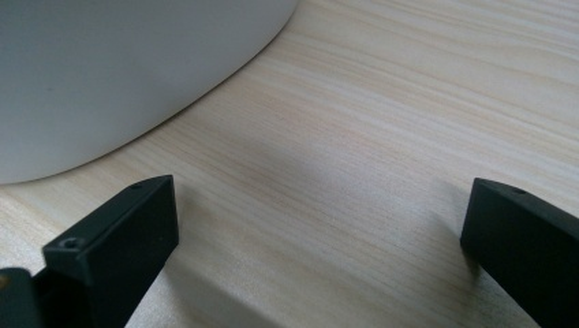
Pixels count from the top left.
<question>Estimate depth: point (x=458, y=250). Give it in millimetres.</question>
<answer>98 millimetres</answer>
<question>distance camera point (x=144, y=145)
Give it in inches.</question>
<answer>4.7 inches</answer>
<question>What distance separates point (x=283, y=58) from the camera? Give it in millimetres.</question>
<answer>138 millimetres</answer>
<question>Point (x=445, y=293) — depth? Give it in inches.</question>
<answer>3.7 inches</answer>
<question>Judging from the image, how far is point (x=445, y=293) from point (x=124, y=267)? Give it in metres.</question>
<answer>0.091 metres</answer>
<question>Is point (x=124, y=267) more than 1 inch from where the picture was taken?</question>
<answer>yes</answer>
